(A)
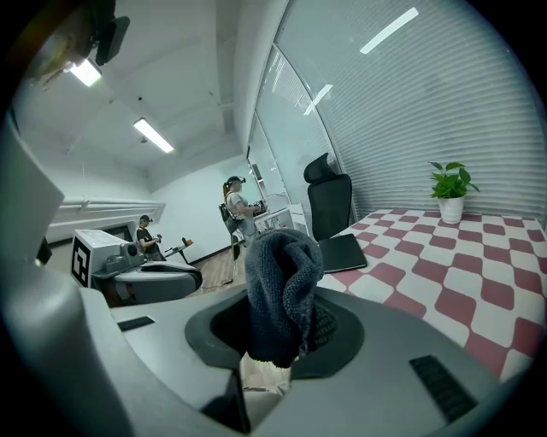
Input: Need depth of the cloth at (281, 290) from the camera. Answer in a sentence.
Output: The cloth at (281, 290) appears at a camera distance of 0.07 m.
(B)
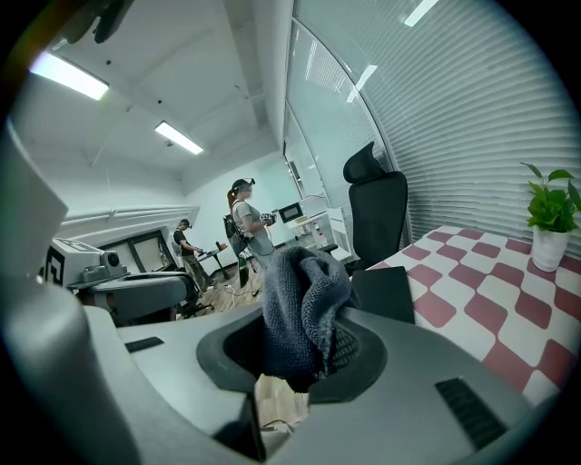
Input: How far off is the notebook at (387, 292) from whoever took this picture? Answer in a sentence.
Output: The distance between the camera and the notebook at (387, 292) comes out to 0.26 m.
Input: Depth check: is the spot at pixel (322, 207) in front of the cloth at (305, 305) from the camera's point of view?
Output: nope
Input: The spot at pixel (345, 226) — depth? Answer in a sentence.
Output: The camera sees the spot at pixel (345, 226) at a depth of 1.11 m.
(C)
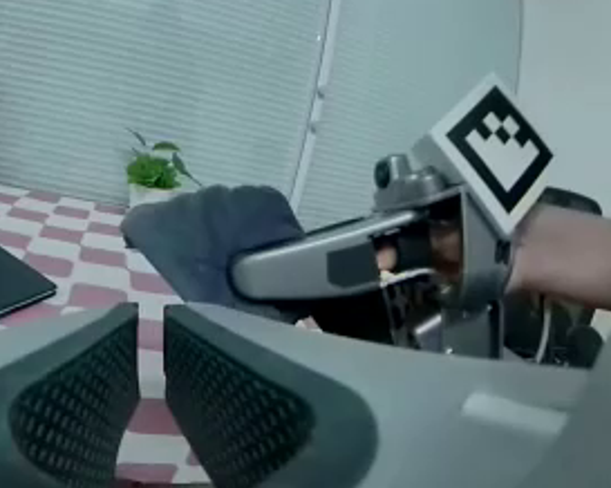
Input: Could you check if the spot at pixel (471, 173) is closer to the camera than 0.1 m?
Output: nope
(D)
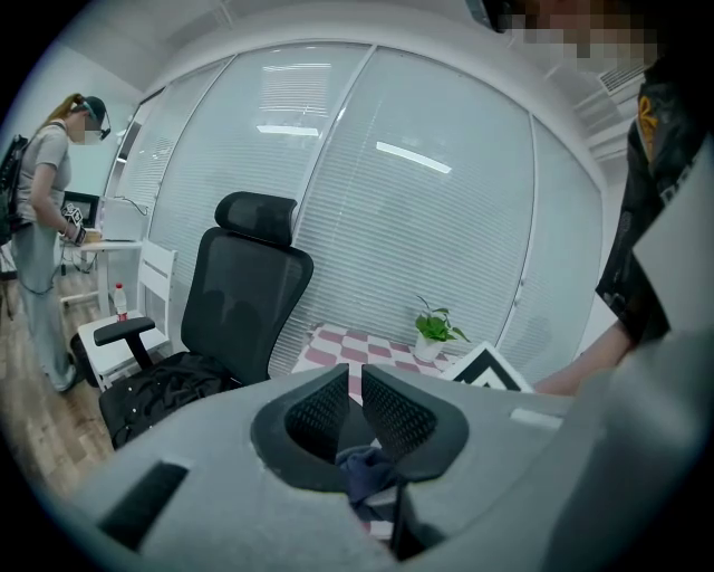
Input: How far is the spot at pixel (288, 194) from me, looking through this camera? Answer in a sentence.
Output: The distance between the camera and the spot at pixel (288, 194) comes out to 0.62 m.
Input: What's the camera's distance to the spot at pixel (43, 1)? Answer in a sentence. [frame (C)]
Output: The distance between the camera and the spot at pixel (43, 1) comes out to 0.51 m.
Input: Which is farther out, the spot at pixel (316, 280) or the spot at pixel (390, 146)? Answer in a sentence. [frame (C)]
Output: Given the spot at pixel (316, 280) and the spot at pixel (390, 146), the farther one from the lens is the spot at pixel (390, 146).
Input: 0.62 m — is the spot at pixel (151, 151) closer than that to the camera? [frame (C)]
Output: nope
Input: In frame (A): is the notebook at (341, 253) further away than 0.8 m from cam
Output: nope
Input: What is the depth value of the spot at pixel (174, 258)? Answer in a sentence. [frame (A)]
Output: The camera sees the spot at pixel (174, 258) at a depth of 2.94 m.
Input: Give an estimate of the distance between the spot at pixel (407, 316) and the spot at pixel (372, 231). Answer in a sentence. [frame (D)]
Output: The spot at pixel (407, 316) and the spot at pixel (372, 231) are 0.39 m apart.
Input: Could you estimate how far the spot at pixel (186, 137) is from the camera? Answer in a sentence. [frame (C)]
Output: The estimated depth of the spot at pixel (186, 137) from the camera is 0.85 m.
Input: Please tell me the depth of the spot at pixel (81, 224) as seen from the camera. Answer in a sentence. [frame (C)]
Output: The estimated depth of the spot at pixel (81, 224) from the camera is 0.61 m.
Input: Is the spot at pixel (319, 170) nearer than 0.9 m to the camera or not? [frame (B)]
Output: nope
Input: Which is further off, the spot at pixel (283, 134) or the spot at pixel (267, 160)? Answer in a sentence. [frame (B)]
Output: In terms of distance to the camera, between the spot at pixel (283, 134) and the spot at pixel (267, 160) the larger belongs to the spot at pixel (267, 160).
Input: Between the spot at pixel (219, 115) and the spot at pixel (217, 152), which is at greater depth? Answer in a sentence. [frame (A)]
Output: Of the spot at pixel (219, 115) and the spot at pixel (217, 152), the camera is farther from the spot at pixel (217, 152).
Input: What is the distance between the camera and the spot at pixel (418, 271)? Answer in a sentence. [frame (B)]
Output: Judging by eye, the spot at pixel (418, 271) is 0.28 m from the camera.
